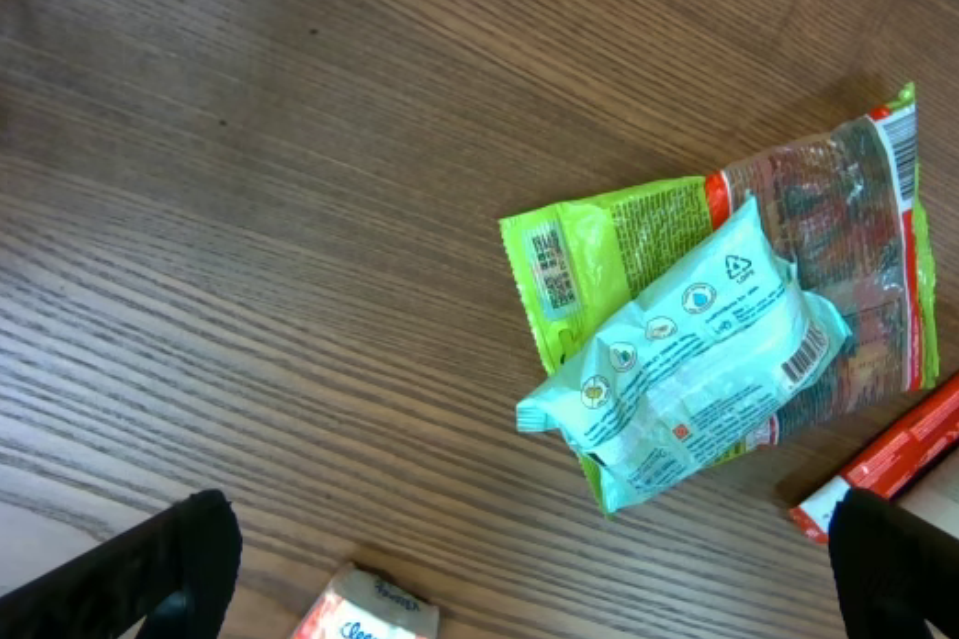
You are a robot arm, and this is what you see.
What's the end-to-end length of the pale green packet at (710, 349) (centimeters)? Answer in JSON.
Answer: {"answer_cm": 10.6}
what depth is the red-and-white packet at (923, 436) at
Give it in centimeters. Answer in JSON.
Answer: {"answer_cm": 29.1}
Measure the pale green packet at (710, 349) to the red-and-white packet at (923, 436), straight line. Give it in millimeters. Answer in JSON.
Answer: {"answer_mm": 147}
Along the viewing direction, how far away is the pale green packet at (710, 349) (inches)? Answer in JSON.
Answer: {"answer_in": 8.9}
